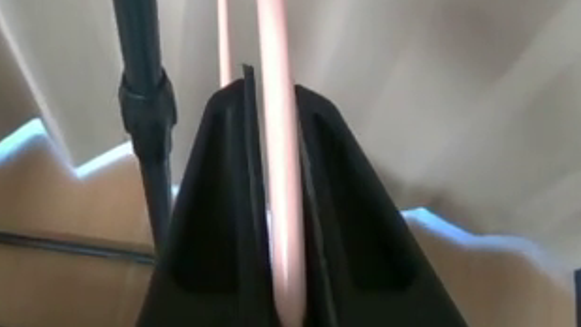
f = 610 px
Quick one: depth of the point at x=397, y=93?
80.3 cm
Quick one: depth of the point at x=510, y=320?
112.5 cm
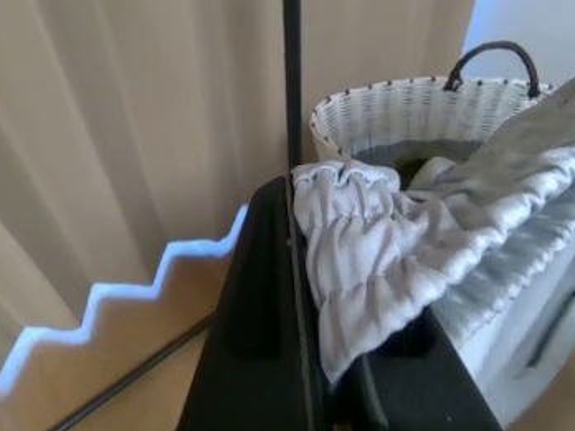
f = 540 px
Quick one: depth of the point at x=270, y=156?
113.5 cm
Quick one: depth of the point at x=432, y=98?
93.5 cm
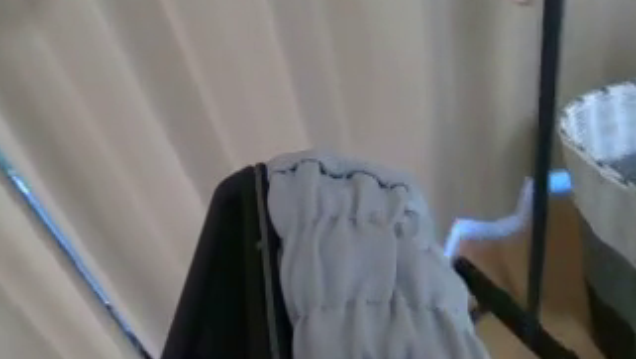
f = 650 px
Quick one: depth of the point at x=129, y=64?
74.5 cm
Quick one: depth of the point at x=193, y=78?
86.8 cm
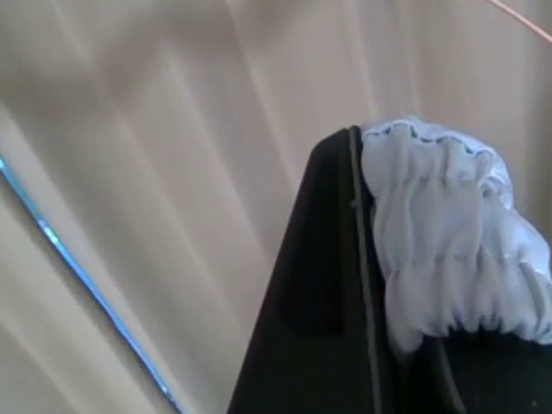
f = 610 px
Quick one: depth of the point at x=49, y=92?
57.9 cm
Quick one: depth of the point at x=0, y=341?
76.5 cm
